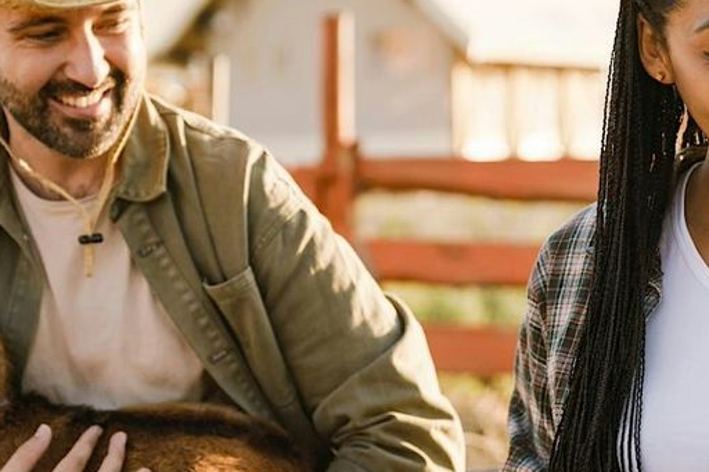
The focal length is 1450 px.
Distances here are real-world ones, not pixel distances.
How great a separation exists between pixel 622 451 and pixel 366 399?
76 centimetres

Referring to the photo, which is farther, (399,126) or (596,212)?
(399,126)

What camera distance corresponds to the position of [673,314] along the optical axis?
2931 millimetres

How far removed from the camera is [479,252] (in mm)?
8655

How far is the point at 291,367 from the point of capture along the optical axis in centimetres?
365

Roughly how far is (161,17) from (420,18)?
9.66 meters

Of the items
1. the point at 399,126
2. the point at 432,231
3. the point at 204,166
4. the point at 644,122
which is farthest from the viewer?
the point at 399,126

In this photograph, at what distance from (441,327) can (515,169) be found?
105 centimetres

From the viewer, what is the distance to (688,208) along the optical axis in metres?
3.06

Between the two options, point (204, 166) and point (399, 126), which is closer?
point (204, 166)

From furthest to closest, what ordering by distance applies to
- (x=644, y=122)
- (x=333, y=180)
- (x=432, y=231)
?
(x=432, y=231) → (x=333, y=180) → (x=644, y=122)

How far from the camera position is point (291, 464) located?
3440mm

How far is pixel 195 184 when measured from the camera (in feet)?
12.1

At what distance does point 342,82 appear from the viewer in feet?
30.5

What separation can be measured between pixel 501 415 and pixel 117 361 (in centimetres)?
418

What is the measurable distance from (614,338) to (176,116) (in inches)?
54.5

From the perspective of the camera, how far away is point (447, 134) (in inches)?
907

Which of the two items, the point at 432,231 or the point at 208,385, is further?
the point at 432,231

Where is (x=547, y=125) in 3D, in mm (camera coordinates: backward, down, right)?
(-26244, -1986, 3459)

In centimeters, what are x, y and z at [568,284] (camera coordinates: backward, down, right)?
(-314, 10, 46)

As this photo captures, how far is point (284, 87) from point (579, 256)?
71.8ft

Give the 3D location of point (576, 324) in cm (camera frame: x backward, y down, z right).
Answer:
(-308, 19, 47)

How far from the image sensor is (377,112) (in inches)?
943
